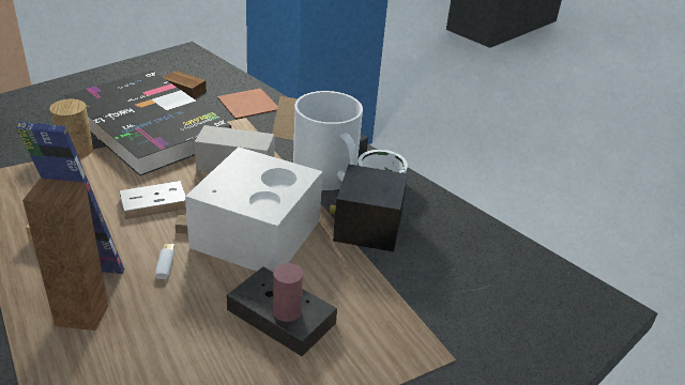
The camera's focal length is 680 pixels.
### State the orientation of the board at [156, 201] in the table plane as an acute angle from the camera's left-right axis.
22 degrees

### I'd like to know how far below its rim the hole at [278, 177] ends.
0.5 inches

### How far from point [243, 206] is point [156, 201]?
6.5 inches

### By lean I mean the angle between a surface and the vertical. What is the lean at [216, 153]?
0 degrees

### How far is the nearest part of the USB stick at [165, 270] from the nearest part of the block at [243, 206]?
0.7 inches

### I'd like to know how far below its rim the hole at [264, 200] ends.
0.2 inches

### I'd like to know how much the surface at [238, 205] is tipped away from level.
1 degree

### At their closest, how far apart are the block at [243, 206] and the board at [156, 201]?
1.8 inches

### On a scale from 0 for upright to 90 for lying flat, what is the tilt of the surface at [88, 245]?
0 degrees

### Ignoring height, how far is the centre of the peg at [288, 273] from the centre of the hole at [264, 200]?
4.9 inches

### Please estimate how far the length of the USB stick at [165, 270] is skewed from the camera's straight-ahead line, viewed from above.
5 degrees

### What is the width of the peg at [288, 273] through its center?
1.2 inches

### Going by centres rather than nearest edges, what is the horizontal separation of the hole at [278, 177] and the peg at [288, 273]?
6.6 inches

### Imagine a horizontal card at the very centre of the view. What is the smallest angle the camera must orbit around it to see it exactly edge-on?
35 degrees

